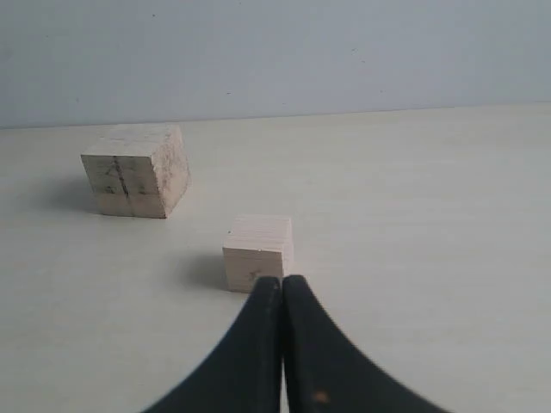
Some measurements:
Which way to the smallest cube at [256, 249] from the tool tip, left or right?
left
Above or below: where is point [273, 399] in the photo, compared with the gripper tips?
below
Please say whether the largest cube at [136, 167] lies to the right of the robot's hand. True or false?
false
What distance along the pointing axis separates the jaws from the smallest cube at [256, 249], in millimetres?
201
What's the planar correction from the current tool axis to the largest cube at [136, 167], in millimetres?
left: 139, down: 56
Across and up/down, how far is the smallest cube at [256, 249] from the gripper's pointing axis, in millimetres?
left: 13, down: 89
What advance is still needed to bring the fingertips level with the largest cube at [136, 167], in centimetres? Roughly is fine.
32
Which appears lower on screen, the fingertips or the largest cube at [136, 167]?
the fingertips
